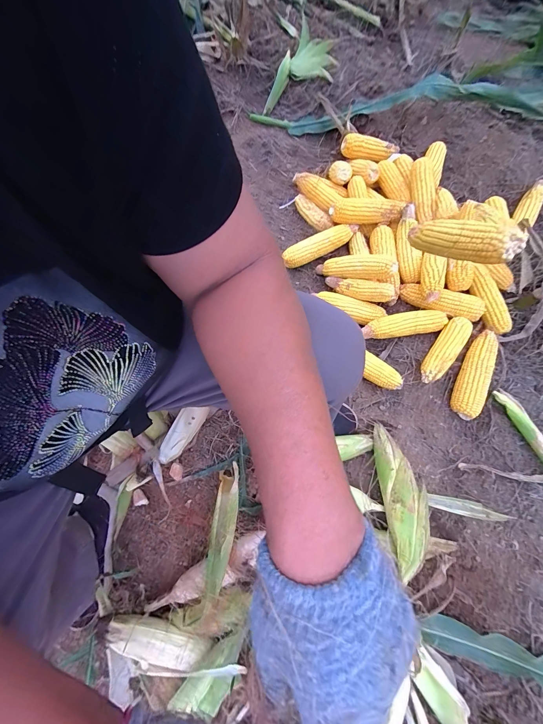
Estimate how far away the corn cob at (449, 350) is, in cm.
68.6
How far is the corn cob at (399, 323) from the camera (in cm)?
69.9
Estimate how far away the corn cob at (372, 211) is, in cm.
76.7
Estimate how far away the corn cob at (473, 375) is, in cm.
66.5
